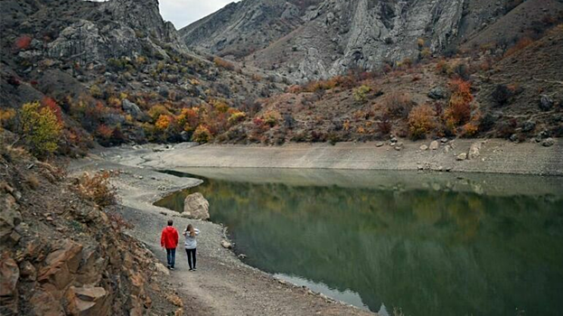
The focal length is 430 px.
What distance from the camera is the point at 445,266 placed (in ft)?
55.6

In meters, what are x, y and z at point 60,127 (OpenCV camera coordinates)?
(-26.84, -3.69, 52.28)

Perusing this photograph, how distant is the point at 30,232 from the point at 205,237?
49.2 ft

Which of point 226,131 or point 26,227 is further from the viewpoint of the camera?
point 226,131

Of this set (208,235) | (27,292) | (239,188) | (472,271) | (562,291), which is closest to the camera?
(27,292)

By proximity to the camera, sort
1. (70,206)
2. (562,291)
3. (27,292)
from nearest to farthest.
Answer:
(27,292) < (70,206) < (562,291)

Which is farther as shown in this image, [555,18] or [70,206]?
[555,18]

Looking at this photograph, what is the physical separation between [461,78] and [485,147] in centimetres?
1981

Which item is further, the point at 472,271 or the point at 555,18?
the point at 555,18

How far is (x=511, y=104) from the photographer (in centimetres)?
4981

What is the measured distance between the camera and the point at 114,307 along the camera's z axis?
713cm

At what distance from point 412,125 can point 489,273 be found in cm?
3900

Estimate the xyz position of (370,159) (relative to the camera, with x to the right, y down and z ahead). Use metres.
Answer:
(10.63, 0.16, 51.56)

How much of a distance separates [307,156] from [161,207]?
97.5 feet

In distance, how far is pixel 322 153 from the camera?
56.3 meters

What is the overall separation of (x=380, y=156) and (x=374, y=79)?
26.4 m

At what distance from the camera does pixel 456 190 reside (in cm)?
3469

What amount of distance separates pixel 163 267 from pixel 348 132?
46.8 m

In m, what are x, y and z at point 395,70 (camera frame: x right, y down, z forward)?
(20.20, -15.47, 76.19)

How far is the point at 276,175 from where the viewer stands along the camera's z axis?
167 ft

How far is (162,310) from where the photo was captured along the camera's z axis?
9633 millimetres

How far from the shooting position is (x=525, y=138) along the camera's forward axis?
1686 inches

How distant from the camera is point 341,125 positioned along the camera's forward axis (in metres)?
60.0
